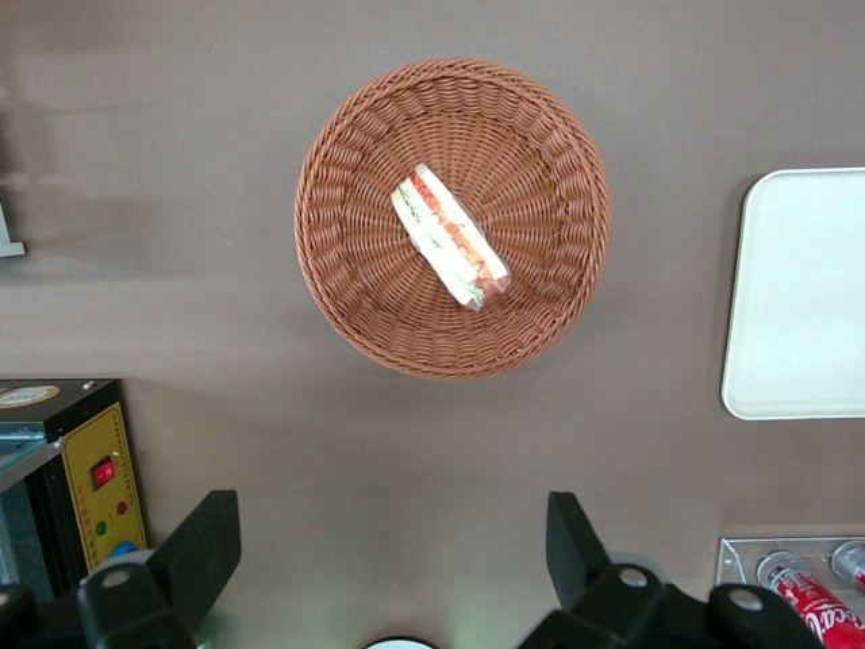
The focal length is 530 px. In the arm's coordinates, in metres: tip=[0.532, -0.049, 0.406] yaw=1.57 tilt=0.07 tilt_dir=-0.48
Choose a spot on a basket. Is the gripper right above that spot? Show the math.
Basket: at (339, 271)
Going straight down, the gripper lands at: (434, 295)
Offset right in the image ≈ -0.095 m
Offset up in the image ≈ 0.028 m
Image right, in the arm's axes = (cos(yaw), sin(yaw)) = (cos(1.57), sin(1.57)) = (0.001, 1.000)
Image up, in the arm's axes = (-sin(yaw), cos(yaw)) = (-1.000, 0.001)
Move = offset right × image right + offset up × image up = -0.095 × (0.001, 1.000) + 0.028 × (-1.000, 0.001) = (-0.028, -0.095) m
Goal = tip + move = (0.532, -0.049) + (-0.028, -0.095) = (0.504, -0.144) m
Length of the move = √((-0.028)² + (-0.095)²) = 0.099 m
Lined up (within 0.02 m)? 0.099 ≥ 0.02, so no
